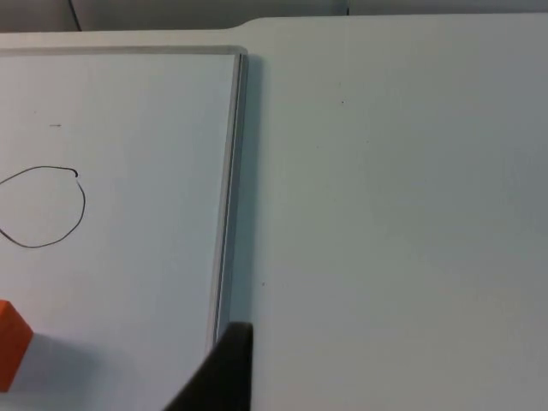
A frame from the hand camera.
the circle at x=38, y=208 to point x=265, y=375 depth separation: 107 mm
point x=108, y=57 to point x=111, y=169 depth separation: 130 mm
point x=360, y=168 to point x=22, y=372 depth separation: 133 mm
